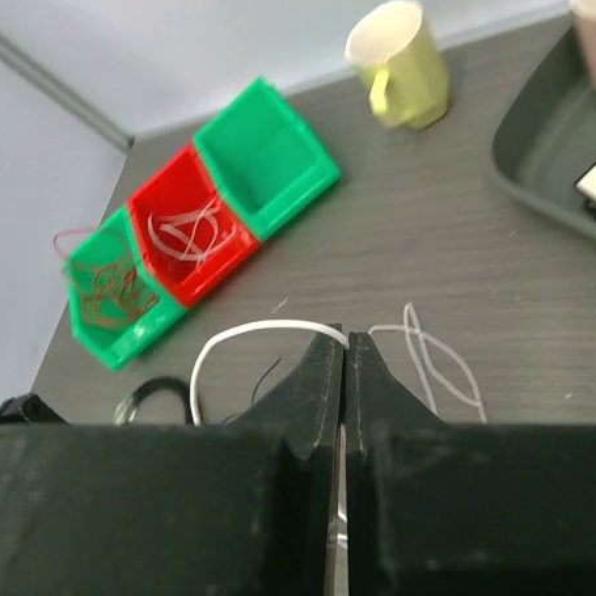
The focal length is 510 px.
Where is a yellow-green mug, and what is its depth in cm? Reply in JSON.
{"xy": [394, 55], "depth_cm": 47.3}
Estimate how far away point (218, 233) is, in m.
0.66
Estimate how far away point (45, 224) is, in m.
0.83
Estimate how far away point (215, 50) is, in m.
0.73
